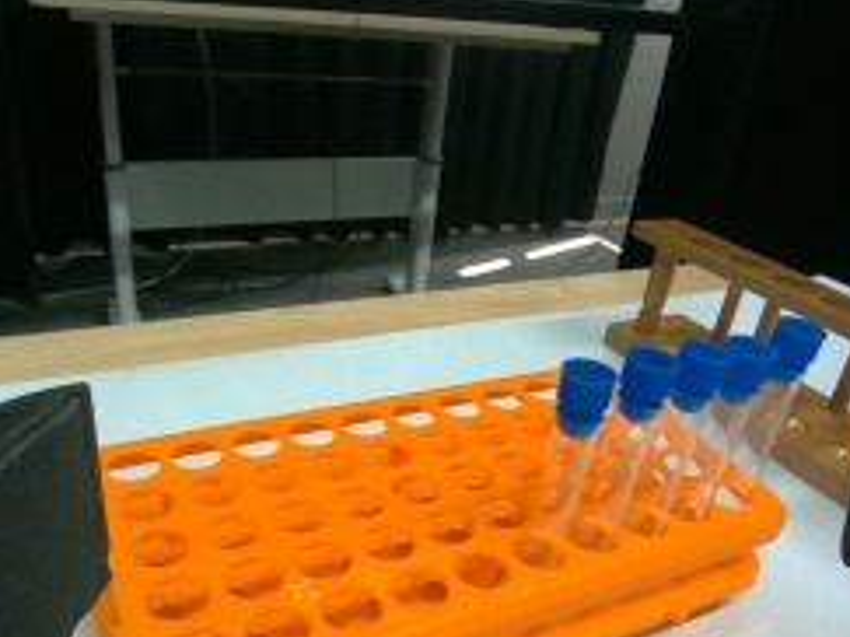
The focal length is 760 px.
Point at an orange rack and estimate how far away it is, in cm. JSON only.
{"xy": [344, 593], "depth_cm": 22.7}
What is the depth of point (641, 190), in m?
1.650
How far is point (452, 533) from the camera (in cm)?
26.3
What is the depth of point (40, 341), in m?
0.482
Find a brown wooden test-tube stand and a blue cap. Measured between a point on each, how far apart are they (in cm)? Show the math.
Brown wooden test-tube stand: at (820, 439), depth ≈ 40.2 cm
Blue cap: at (585, 386), depth ≈ 22.1 cm
Gap across the image ≈ 17.1 cm
Depth gap = 40.2 - 22.1 = 18.1 cm
Distance = √(gap across the image² + depth gap²) = √(17.1² + 18.1²) = 24.9 cm
